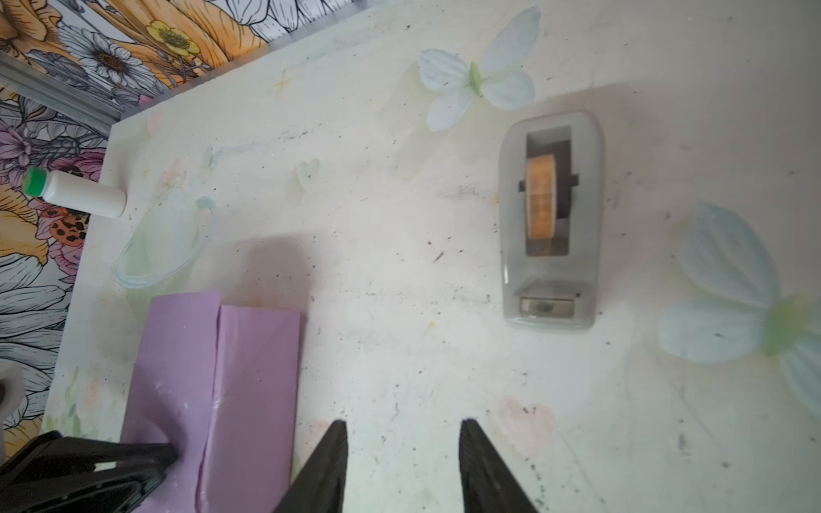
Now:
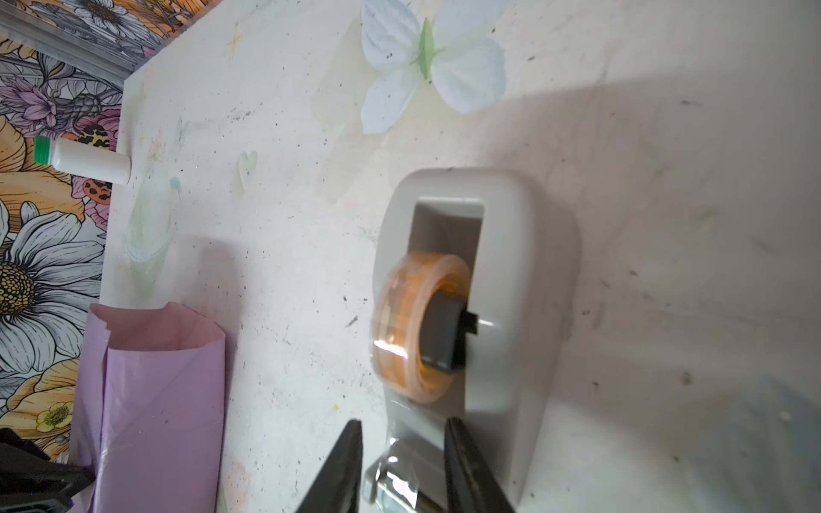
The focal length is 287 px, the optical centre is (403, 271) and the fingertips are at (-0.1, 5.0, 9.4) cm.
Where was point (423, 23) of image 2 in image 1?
[470, 64]
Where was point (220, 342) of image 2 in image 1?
[298, 312]
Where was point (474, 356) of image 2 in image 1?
[576, 201]
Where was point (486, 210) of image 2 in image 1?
[573, 128]
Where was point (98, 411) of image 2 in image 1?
[197, 374]
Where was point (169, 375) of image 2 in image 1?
[269, 332]
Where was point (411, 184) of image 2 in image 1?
[521, 125]
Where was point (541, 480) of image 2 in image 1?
[605, 301]
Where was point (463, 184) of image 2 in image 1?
[555, 119]
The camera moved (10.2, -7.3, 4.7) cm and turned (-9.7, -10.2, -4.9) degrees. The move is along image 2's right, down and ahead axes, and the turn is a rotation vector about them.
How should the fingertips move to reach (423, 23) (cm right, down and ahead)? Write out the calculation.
Match in image 1: (470, 64)
Lens distortion: small
Corrected for the turn = (470, 64) rotated by (9.7, 10.2, 4.9) degrees = (568, -30)
Shift in x = 568 − 423 = 145 px
Pixels from centre = 568 − 403 = 165 px
Depth = (focal length × move right − pixels from centre × move ahead) ÷ shift = (287 × 10.2 − 165 × 4.7) ÷ 145 = (2927.4 − 775.5) ÷ 145 = 2151.9 ÷ 145 = 14.8 cm
Right of the camera ≈ 1.1 cm
Down from the camera ≈ -12.0 cm
Offset = (right, down, depth) − fingertips = (1.1, -12.0, 14.8) − (-0.1, 5.0, 9.4) = (1.2, -17.0, 5.4) cm
Between the fingers? no
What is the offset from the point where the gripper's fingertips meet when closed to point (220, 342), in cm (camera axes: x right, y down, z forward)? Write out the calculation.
Match in image 1: (298, 312)
Lens distortion: small
Corrected for the turn = (298, 312) rotated by (9.7, 10.2, 4.9) degrees = (353, 256)
Shift in x = 353 − 220 = 133 px
Pixels from centre = 353 − 403 = -50 px
Depth = (focal length × move right − pixels from centre × move ahead) ÷ shift = (287 × 10.2 − (-50) × 4.7) ÷ 133 = (2927.4 − (-235)) ÷ 133 = 3162.4 ÷ 133 = 23.8 cm
Right of the camera ≈ -15.1 cm
Down from the camera ≈ 5.4 cm
Offset = (right, down, depth) − fingertips = (-15.1, 5.4, 23.8) − (-0.1, 5.0, 9.4) = (-15.0, 0.4, 14.4) cm
Between the fingers? no
